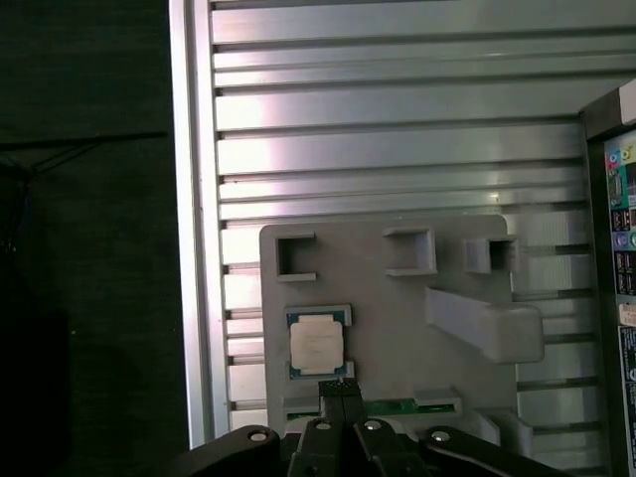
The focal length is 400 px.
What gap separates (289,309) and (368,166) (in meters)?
0.144

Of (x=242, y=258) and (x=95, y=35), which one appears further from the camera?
(x=95, y=35)

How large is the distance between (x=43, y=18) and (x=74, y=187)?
0.539 metres

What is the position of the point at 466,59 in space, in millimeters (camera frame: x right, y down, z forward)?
(138, -168, 358)

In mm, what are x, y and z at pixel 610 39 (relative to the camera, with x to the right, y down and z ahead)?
(272, -188, 360)

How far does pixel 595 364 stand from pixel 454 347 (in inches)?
5.16

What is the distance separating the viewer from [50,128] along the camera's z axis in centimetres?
119.9

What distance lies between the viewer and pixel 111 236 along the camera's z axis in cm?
118.7

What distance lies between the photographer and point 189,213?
0.350m

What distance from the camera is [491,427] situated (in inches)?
12.23

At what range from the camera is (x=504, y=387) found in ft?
1.127

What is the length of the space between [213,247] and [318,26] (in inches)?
8.75

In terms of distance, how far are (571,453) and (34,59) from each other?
1588 mm

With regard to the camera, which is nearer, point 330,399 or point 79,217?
point 330,399

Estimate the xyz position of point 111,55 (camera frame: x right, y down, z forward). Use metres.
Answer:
(-0.632, -0.580, 1.206)

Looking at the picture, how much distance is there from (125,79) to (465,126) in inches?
46.52

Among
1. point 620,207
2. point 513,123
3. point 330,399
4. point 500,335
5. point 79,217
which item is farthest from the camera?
point 79,217

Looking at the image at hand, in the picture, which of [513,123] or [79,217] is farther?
[79,217]

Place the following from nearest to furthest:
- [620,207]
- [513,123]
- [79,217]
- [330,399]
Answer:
[330,399], [620,207], [513,123], [79,217]

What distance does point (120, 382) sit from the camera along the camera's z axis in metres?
1.166

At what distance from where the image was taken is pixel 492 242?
1.082ft

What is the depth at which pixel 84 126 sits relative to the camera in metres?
1.199

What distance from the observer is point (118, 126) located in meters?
1.200
